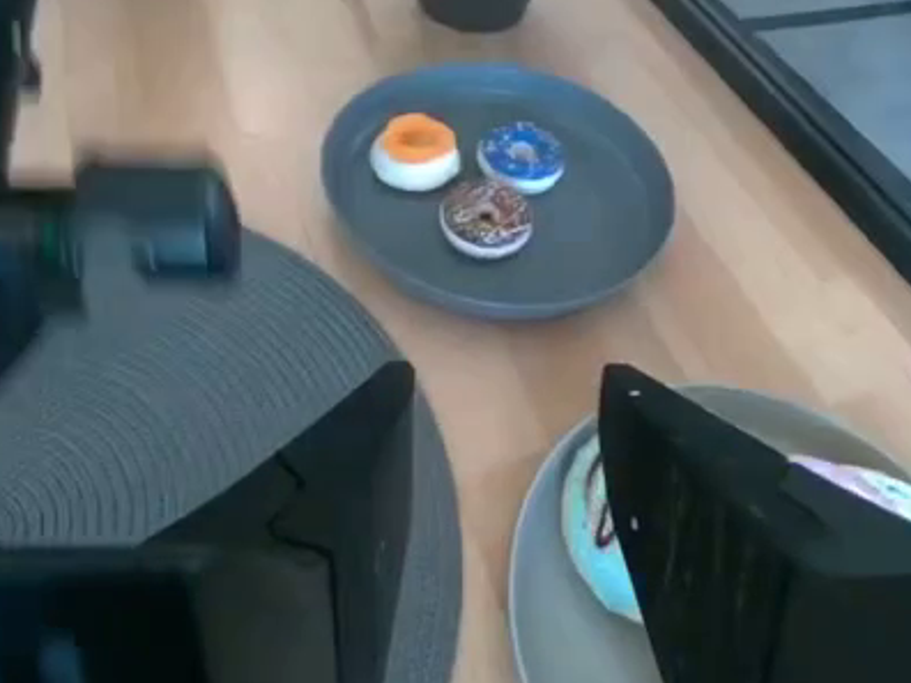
distance from the orange donut located at (x=415, y=139) to the sprinkled donut located at (x=481, y=210), in centimetres? Number only. 6.0
What would you say the width of the sprinkled donut located at (x=481, y=210) is, in centimetres? Number only. 4.7
